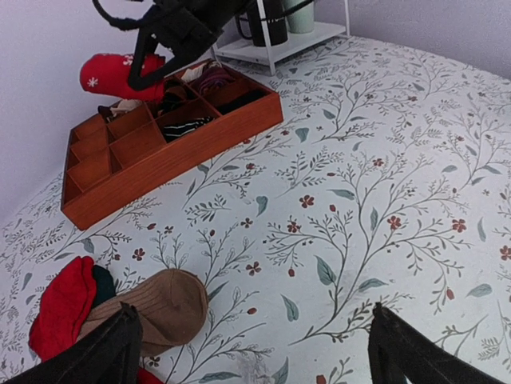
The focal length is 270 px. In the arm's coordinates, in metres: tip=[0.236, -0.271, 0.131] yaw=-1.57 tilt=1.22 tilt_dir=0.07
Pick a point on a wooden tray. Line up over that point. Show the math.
Wooden tray: pixel (120, 159)
Spot straight below the gripper: (282, 363)
Offset right in the image ≈ -0.233 m
Offset up in the image ≈ 0.276 m
Image right, in the arm's axes = (cos(yaw), sin(yaw)) = (cos(-1.57), sin(-1.57)) = (0.001, -1.000)
Image up, in the arm's axes = (-sin(yaw), cos(yaw)) = (1.000, 0.001)
Move = offset right · image right + offset up · image up = -0.233 · (0.001, -1.000) + 0.276 · (1.000, 0.001) = (0.276, 0.233) m
Target = tip + move = (0.236, -0.271) + (0.276, 0.233) = (0.512, -0.038) m
Length of the move = √(0.276² + 0.233²) = 0.361 m
Already lined up (within 0.02 m)? 0.361 ≥ 0.02, so no
